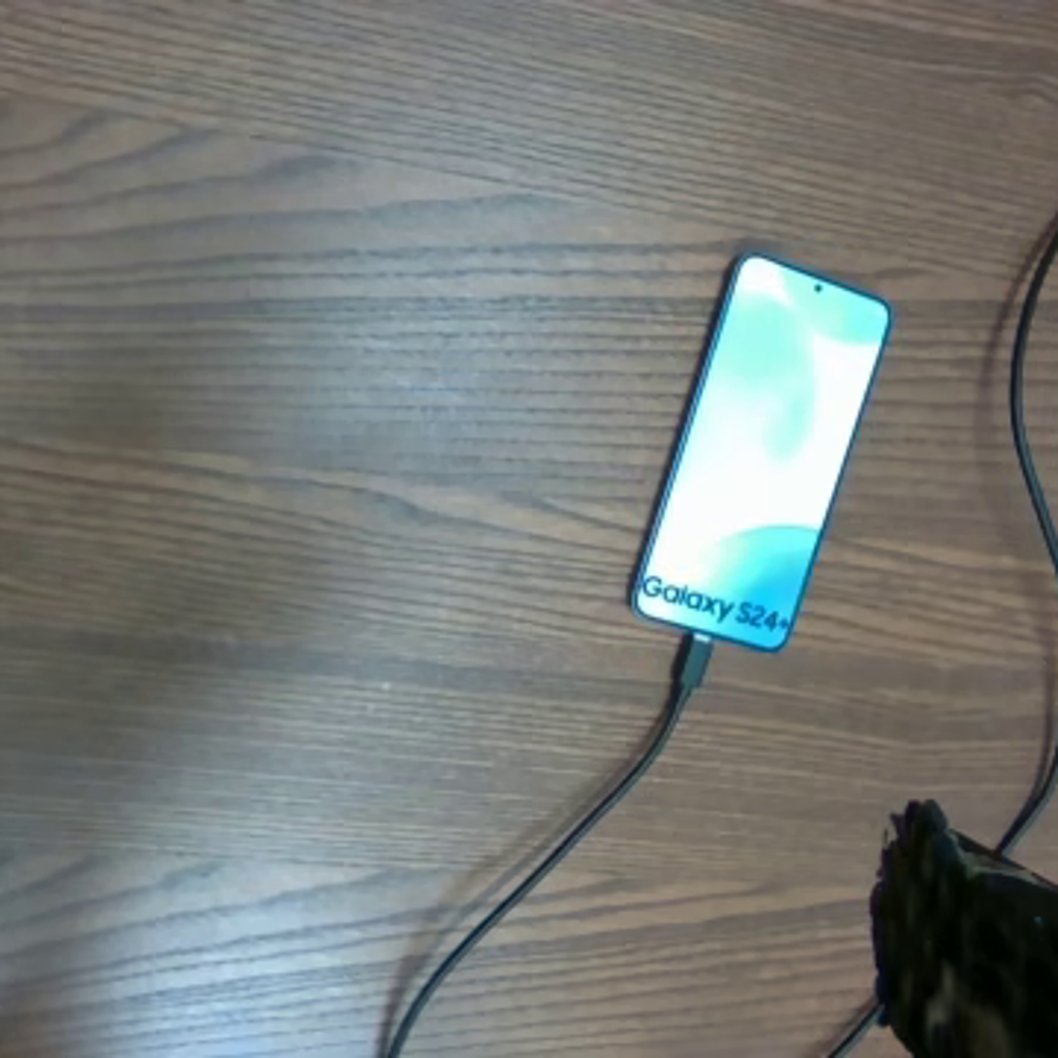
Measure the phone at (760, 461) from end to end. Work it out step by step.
Real size ≈ 15.6 cm
Opposite edges: (708, 633), (817, 277)
Apparent size = √((817 − 708)² + (633 − 277)²) = 372 px
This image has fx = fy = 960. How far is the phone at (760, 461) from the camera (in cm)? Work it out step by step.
Distance = focal length × real size ÷ apparent size = 960 × 15.6 ÷ 372 = 40.3 cm
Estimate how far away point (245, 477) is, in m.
0.373
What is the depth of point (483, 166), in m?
0.375
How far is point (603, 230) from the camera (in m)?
0.387
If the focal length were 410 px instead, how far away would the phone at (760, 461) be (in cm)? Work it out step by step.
Distance = focal length × real size ÷ apparent size = 410 × 15.6 ÷ 372 = 17.2 cm
